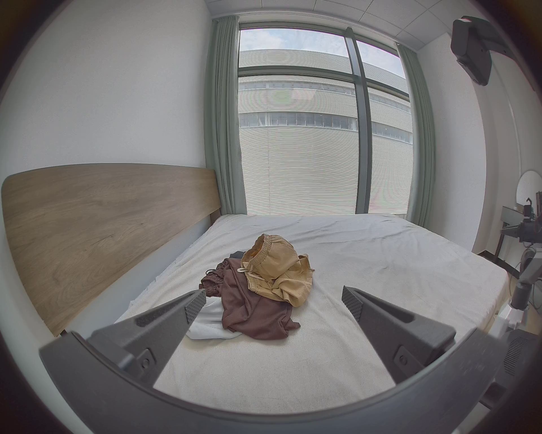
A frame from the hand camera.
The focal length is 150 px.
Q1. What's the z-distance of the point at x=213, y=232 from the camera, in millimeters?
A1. The depth is 1016 millimeters.

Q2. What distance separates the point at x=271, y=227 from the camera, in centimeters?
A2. I'd say 111.0 centimeters.

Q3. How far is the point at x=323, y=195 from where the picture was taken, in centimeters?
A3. About 159.2 centimeters from the camera.

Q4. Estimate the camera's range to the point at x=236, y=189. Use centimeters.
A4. Its depth is about 142.5 centimeters.

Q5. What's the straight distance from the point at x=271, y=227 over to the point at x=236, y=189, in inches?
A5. They're about 23.3 inches apart.

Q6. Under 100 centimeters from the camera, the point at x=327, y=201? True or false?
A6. False

